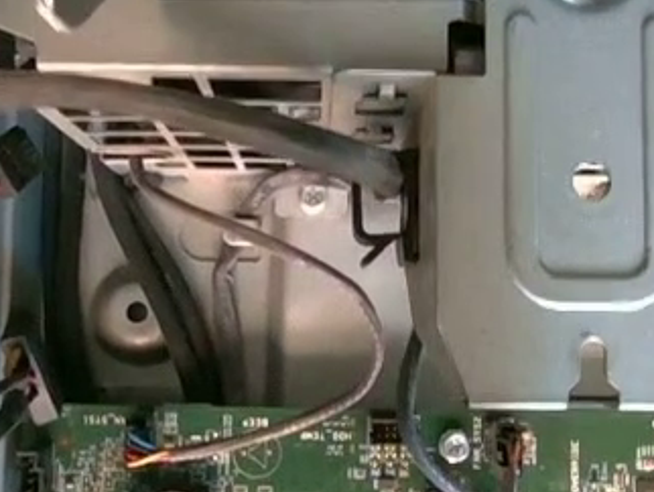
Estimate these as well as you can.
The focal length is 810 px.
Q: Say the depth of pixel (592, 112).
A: That's 128 mm.
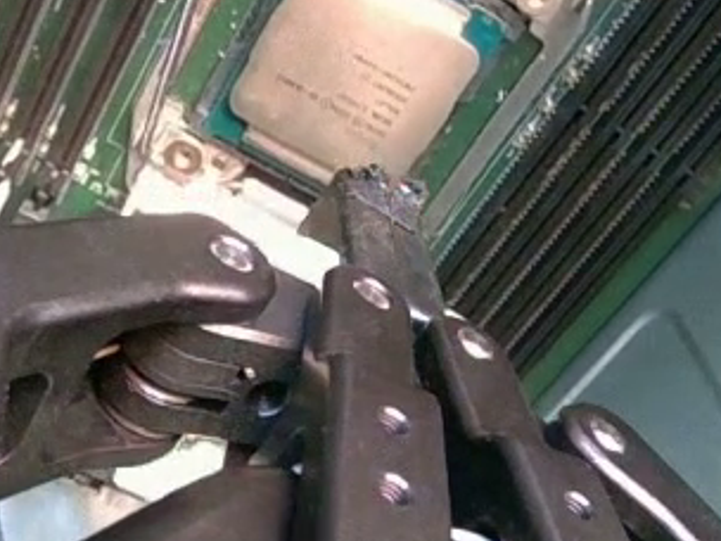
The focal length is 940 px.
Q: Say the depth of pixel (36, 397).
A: That's 93 mm.
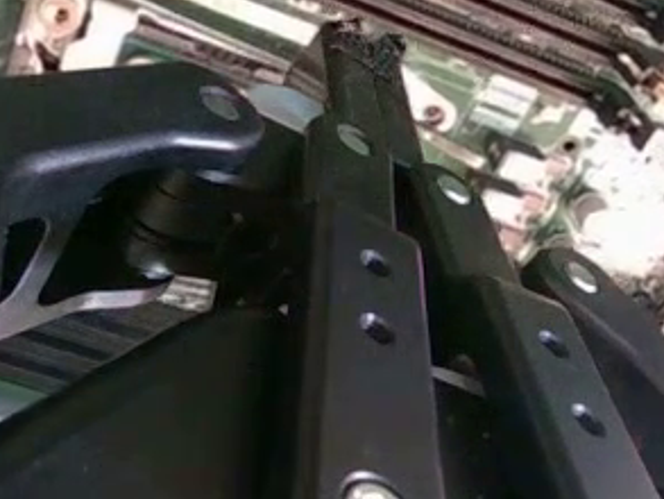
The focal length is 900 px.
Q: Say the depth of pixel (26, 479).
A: That's 63 mm.
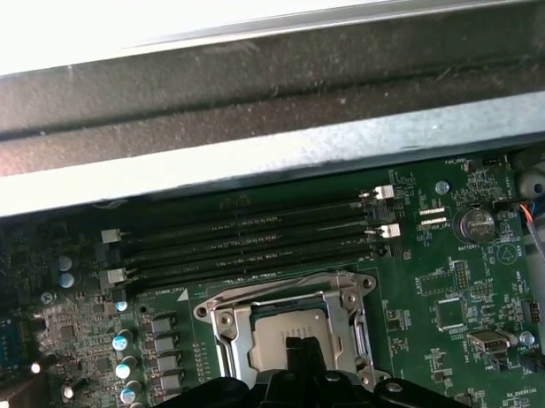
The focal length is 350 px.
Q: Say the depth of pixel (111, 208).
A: That's 193 mm.
